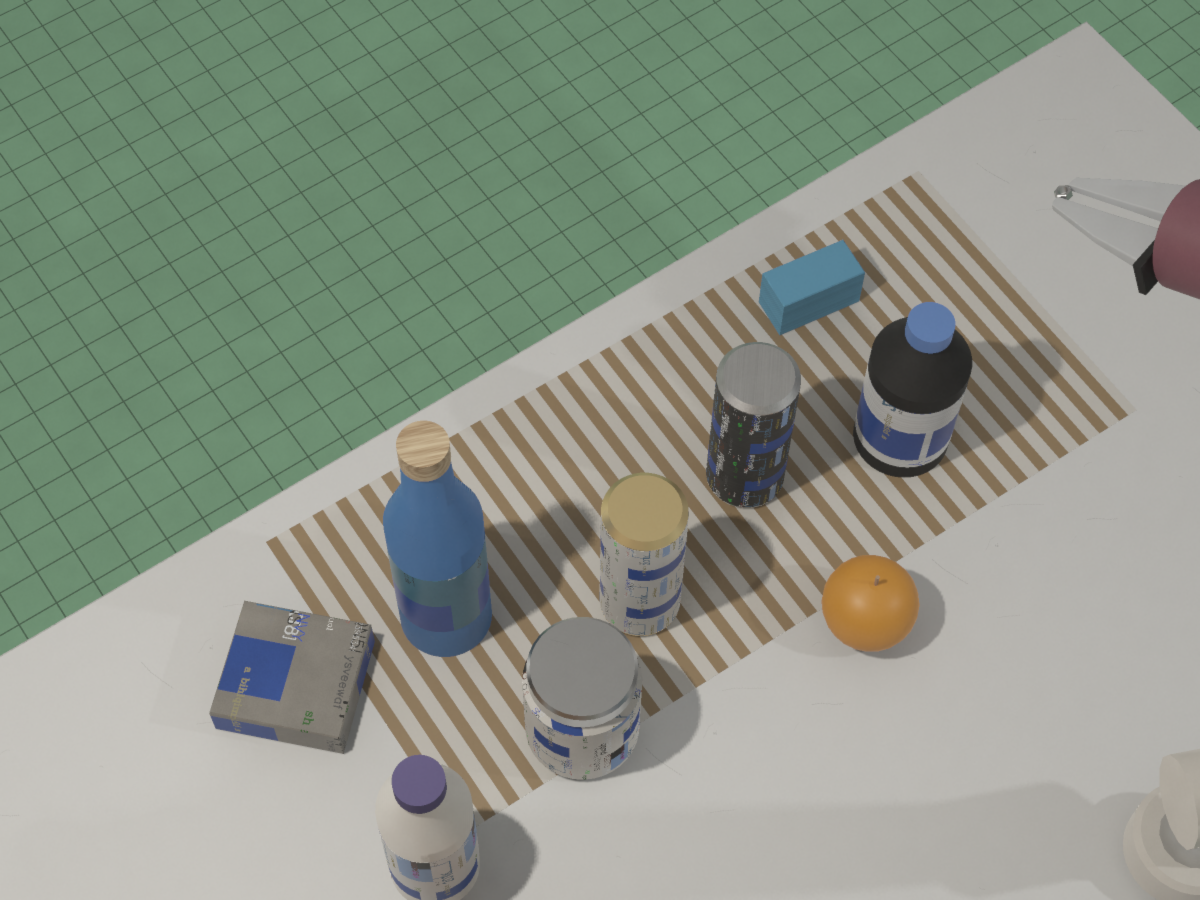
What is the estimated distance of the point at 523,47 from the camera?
2433mm

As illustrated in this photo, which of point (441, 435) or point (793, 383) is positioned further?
point (793, 383)

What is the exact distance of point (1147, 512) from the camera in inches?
55.91

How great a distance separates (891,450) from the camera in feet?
4.603

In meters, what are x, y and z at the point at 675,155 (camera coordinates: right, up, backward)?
(0.085, 0.330, -2.360)

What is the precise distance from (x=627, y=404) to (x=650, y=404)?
0.63 inches

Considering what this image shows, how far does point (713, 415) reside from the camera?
135.1 cm

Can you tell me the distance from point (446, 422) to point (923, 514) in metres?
0.331

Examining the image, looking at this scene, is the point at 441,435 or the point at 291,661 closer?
the point at 441,435

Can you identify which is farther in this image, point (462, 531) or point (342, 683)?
point (342, 683)

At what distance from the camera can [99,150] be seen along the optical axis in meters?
2.358

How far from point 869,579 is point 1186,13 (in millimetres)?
1380

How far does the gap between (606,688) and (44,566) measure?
1.028 meters

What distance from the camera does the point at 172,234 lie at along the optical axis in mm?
2304

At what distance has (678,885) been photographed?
129.3 centimetres

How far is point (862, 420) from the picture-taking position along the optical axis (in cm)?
140.9

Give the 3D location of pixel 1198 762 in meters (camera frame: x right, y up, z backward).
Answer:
(0.339, -0.177, -1.193)
